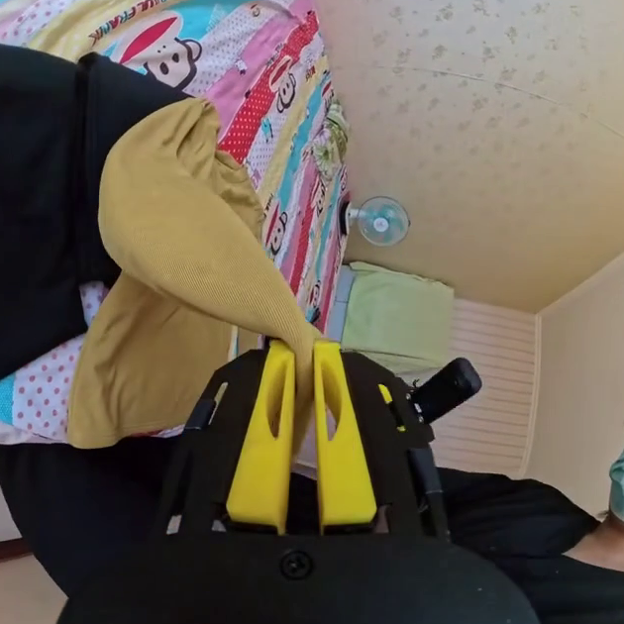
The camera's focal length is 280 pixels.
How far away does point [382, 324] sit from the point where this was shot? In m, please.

Roughly 2.520 m from the viewpoint.

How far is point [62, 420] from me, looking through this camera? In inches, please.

It's 10.2 in away.

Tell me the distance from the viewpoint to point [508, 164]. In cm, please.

Roughly 124.2 cm from the viewpoint.

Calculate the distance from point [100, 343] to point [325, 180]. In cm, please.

Somewhere around 125.6 cm.

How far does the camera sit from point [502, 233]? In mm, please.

Around 1740 mm.

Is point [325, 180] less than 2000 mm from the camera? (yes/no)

Yes

